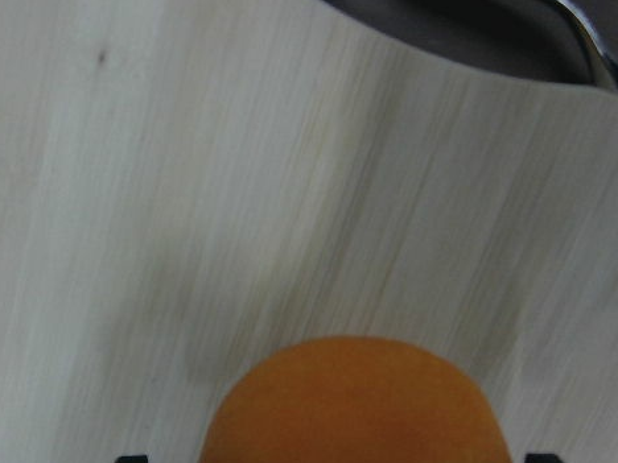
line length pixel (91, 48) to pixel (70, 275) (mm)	58
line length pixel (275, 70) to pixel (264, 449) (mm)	88
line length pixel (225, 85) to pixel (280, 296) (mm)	57
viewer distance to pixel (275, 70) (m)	0.149
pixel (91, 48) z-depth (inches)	5.7
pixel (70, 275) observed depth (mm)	158
